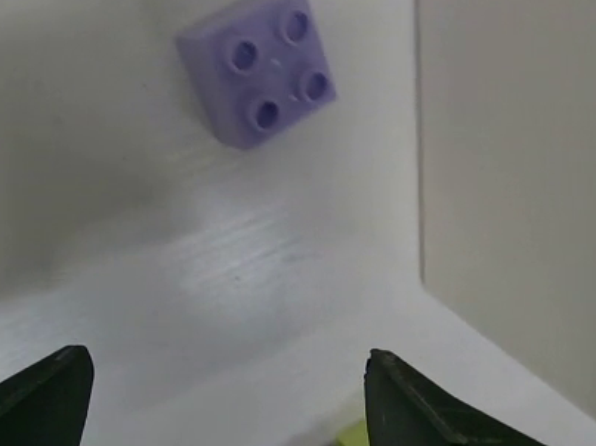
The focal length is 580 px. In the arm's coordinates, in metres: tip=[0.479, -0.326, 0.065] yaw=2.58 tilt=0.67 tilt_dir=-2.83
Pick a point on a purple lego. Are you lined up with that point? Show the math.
Purple lego: at (256, 61)
Going straight down, the gripper lands at: (162, 303)
Gap right in the picture ≈ 0.019 m
Gap up in the picture ≈ 0.072 m
Picture right, in the arm's axes = (cos(yaw), sin(yaw)) = (cos(2.58), sin(2.58)) = (-0.846, 0.533)
Picture up, in the arm's axes = (-sin(yaw), cos(yaw)) = (-0.533, -0.846)
Move = gap right × picture right + gap up × picture up = 0.019 × (-0.846, 0.533) + 0.072 × (-0.533, -0.846) = (-0.054, -0.051) m
Target = tip + move = (0.479, -0.326) + (-0.054, -0.051) = (0.425, -0.377) m
Length of the move = √((-0.054)² + (-0.051)²) = 0.074 m
Lined up (within 0.02 m)? 0.074 ≥ 0.02, so no
